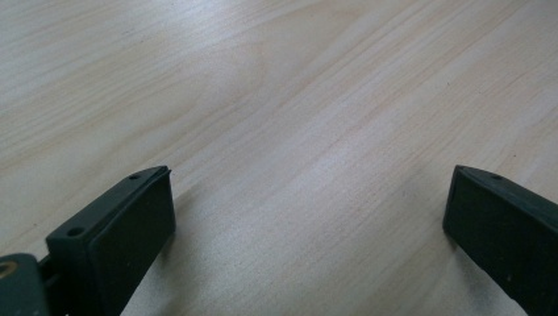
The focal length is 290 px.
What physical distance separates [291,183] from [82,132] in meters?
0.087

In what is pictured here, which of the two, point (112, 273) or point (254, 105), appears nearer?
point (112, 273)

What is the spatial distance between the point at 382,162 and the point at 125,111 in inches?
4.17

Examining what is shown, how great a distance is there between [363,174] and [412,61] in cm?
6.4

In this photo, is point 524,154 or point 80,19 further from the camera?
point 80,19

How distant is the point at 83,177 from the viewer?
0.106 metres

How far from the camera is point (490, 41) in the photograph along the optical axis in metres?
0.136

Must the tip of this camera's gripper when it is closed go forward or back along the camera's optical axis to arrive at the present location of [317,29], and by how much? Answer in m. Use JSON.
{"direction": "forward", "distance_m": 0.027}

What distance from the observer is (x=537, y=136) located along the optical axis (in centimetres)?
11.3

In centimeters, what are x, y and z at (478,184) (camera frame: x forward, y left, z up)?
(7.3, -5.1, -0.7)

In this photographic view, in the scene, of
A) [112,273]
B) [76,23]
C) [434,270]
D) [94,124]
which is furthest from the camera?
[76,23]

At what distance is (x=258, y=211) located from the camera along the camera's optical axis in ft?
0.328

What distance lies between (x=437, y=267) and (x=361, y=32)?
0.109 metres

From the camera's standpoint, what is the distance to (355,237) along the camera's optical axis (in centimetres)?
9.6

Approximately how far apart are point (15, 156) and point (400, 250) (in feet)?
0.479

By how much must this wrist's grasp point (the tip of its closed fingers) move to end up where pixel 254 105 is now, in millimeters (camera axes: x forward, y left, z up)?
(6, 20, 29)

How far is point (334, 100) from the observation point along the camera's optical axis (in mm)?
121

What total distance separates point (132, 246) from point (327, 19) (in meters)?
0.133

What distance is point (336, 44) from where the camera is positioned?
0.445 feet

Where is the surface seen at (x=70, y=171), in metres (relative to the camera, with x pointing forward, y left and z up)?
(0.106, 0.078, -0.005)

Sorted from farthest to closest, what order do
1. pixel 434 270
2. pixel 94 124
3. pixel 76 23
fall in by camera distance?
1. pixel 76 23
2. pixel 94 124
3. pixel 434 270

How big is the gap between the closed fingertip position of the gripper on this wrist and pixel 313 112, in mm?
27

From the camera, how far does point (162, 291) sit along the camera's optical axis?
8.9 centimetres

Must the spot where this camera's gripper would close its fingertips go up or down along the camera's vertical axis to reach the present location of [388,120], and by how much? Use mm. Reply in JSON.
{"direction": "up", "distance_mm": 23}

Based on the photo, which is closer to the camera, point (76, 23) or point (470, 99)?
point (470, 99)

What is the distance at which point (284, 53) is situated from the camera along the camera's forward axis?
0.133 metres

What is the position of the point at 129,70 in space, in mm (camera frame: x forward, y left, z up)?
(129, 68, 40)
